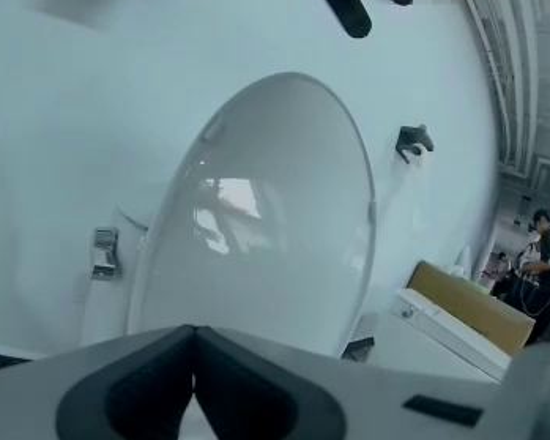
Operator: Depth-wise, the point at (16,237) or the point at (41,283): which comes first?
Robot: The point at (16,237).
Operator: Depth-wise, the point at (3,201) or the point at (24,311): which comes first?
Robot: The point at (3,201).
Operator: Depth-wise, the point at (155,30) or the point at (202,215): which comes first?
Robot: The point at (202,215).
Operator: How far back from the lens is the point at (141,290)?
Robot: 166 millimeters.
